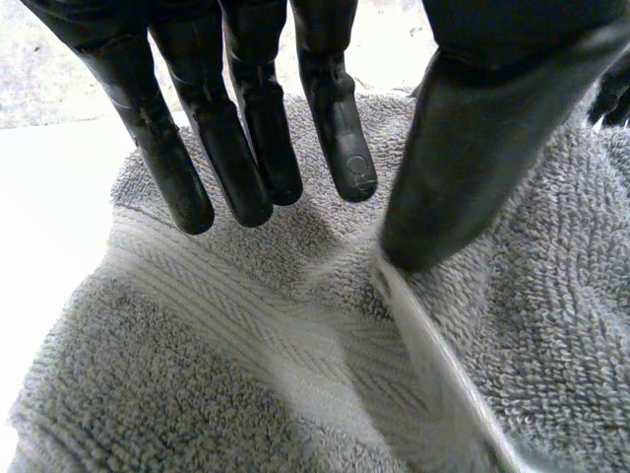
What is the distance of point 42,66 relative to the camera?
53.2 cm

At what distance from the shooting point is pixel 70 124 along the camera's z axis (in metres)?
0.538

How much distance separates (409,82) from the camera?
2.576ft

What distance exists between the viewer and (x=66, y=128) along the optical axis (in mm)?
524

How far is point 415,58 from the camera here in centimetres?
76.9

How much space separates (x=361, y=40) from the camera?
70.7 cm
